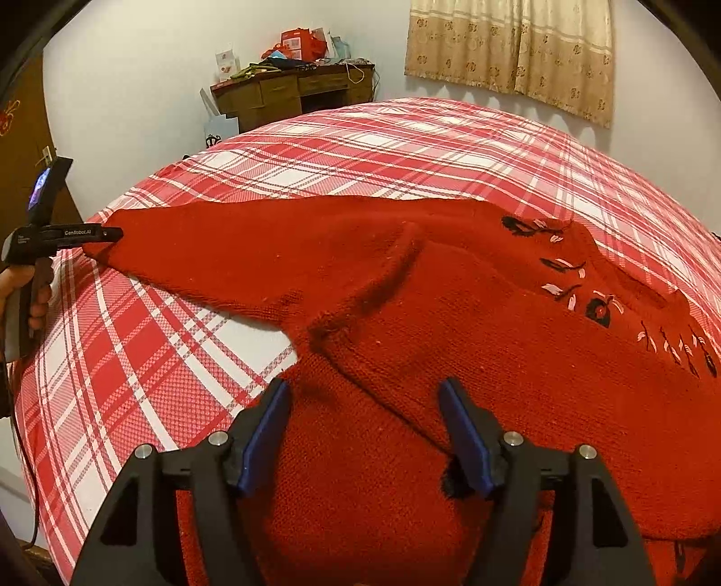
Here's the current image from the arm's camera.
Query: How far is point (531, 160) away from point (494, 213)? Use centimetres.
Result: 27.9 centimetres.
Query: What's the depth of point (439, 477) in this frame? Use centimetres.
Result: 8.9 centimetres.
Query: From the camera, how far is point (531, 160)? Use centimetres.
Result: 35.2 centimetres.
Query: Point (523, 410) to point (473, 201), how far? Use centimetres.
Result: 18.8 centimetres.
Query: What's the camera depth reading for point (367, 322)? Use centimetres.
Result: 12.5 centimetres.
